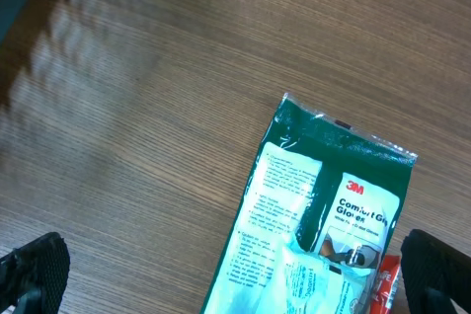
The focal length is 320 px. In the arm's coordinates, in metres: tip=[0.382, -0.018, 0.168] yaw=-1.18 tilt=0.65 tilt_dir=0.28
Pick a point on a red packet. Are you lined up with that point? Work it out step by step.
Red packet: at (385, 288)
Spot straight below the gripper: (215, 217)
Gap right in the image ~ 0.132 m
Gap up in the image ~ -0.052 m
Image right, in the arm's axes = (cos(yaw), sin(yaw)) = (cos(-1.18), sin(-1.18)) = (0.381, -0.925)
Image up, in the arm's axes = (-sin(yaw), cos(yaw)) = (0.925, 0.381)
Move = gap right * image right + gap up * image up = 0.132 * (0.381, -0.925) + (-0.052) * (0.925, 0.381) = (0.002, -0.142) m
Goal = tip + move = (0.382, -0.018) + (0.002, -0.142) = (0.384, -0.160) m
Length of the move = sqrt(0.002**2 + (-0.142)**2) = 0.142 m
Lined up (within 0.02 m)? 0.142 >= 0.02, so no
